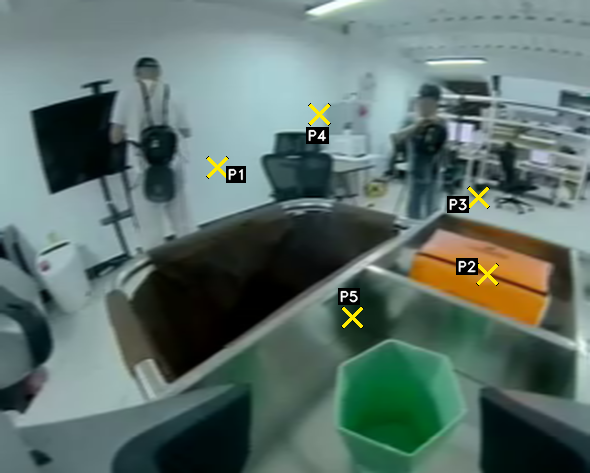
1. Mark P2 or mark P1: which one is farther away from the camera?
mark P1
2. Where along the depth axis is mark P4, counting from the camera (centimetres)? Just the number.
384
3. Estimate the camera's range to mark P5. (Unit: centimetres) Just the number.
28
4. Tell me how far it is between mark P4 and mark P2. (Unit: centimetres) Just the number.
408
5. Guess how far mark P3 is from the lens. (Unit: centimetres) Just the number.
369
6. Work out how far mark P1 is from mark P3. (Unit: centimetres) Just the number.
400
